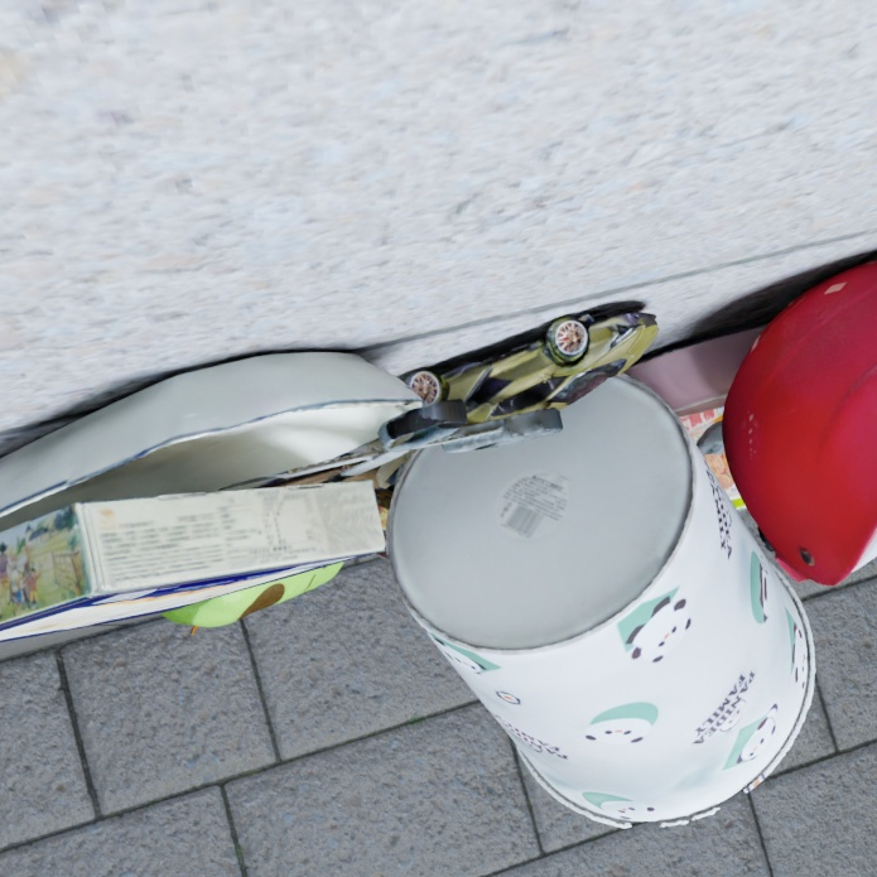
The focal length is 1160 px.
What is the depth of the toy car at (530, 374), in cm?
62.2
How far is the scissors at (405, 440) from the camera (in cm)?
58.1
